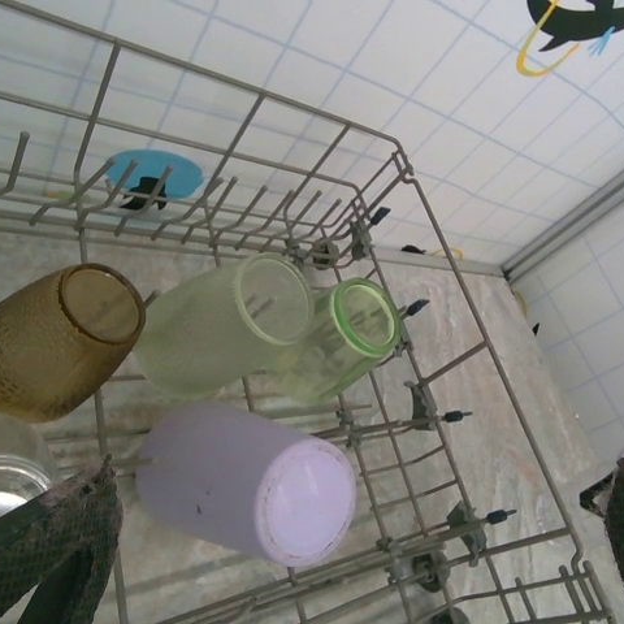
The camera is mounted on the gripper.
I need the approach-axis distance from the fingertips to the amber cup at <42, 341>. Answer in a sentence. Along the tool axis, the amber cup at <42, 341> sits beyond the tool tip by 0.148 m.
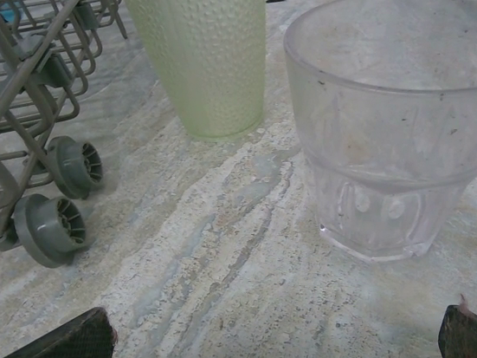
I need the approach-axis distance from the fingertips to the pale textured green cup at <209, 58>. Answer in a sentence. Along the tool axis, the pale textured green cup at <209, 58> sits beyond the tool tip by 0.126 m.
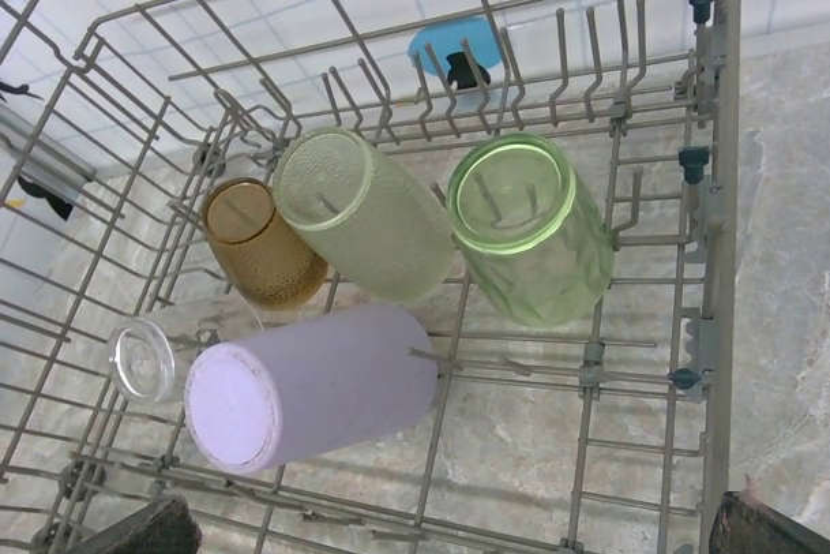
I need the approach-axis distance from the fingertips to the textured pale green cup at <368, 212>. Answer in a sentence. Along the tool axis, the textured pale green cup at <368, 212> sits beyond the tool tip by 0.203 m.
